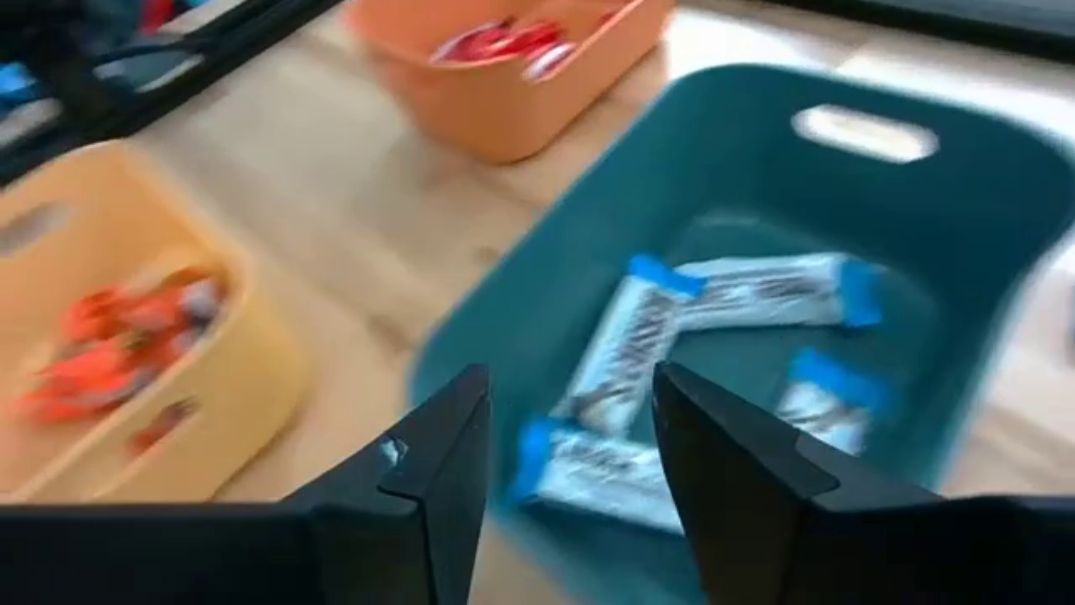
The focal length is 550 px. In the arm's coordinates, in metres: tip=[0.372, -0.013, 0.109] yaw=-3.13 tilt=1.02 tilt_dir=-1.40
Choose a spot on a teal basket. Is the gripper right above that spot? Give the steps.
Teal basket: at (711, 185)
Where the gripper would land: (638, 526)
Offset right in the picture ≈ 0.053 m
Offset up in the picture ≈ 0.149 m
Picture right, in the arm's axes = (cos(yaw), sin(yaw)) = (cos(-3.13), sin(-3.13)) = (-1.000, -0.012)
Picture up, in the arm's axes = (-sin(yaw), cos(yaw)) = (0.012, -1.000)
Move = offset right × picture right + offset up × picture up = 0.053 × (-1.000, -0.012) + 0.149 × (0.012, -1.000) = (-0.051, -0.150) m
New position = tip + move = (0.372, -0.013) + (-0.051, -0.150) = (0.321, -0.163) m
Distance to move = √((-0.051)² + (-0.150)²) = 0.158 m
Lined up (within 0.02 m)? 0.158 ≥ 0.02, so no
